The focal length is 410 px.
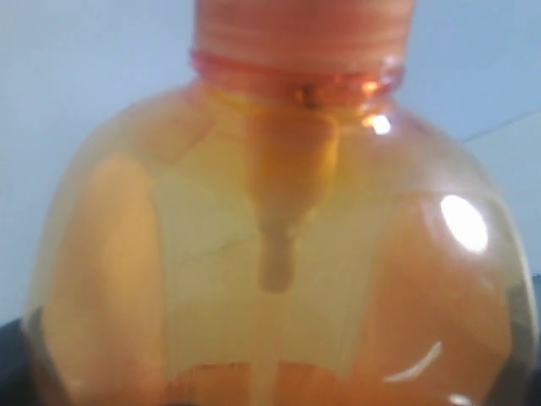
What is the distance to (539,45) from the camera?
500 millimetres

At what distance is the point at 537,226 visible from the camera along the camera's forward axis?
46.7 cm

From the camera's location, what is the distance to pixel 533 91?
0.54m
